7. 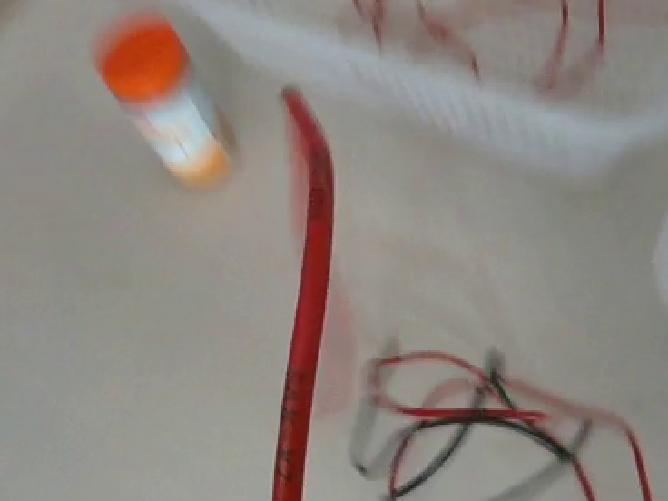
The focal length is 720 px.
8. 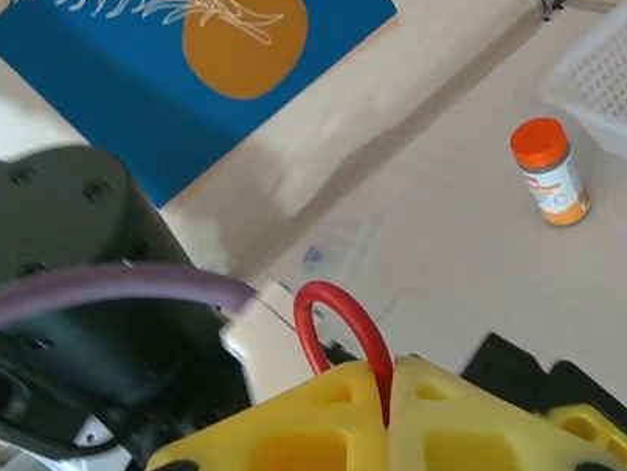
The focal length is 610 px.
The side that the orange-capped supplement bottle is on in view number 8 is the right.
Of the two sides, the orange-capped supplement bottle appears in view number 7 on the left.
